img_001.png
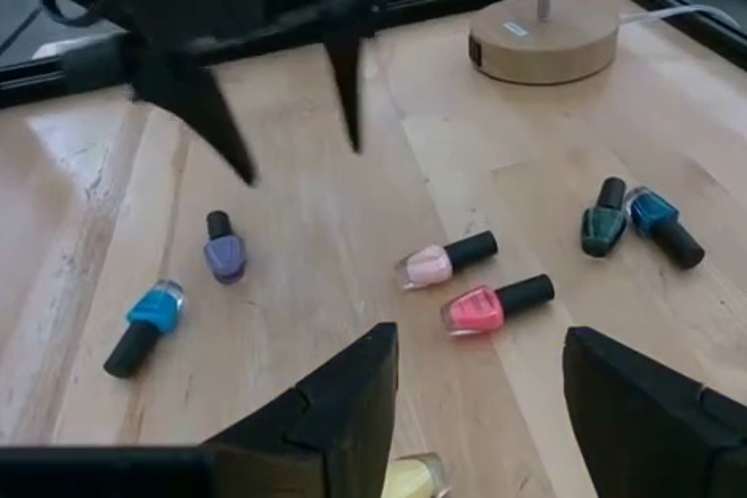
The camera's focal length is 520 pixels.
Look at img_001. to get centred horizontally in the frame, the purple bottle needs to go right.
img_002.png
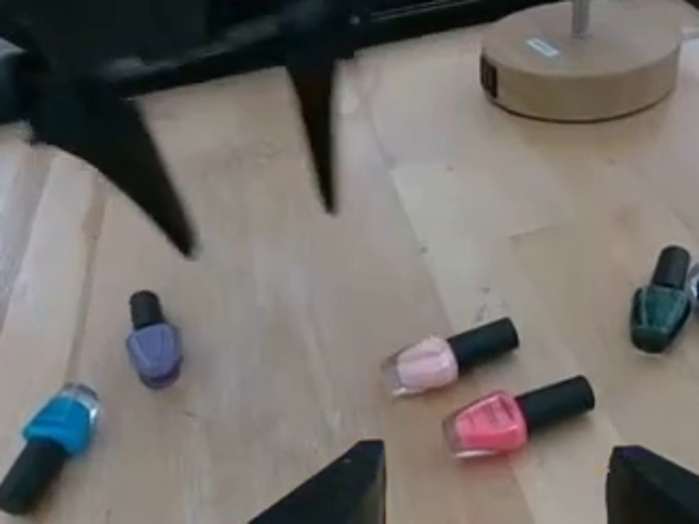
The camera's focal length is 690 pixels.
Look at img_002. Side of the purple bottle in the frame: left.
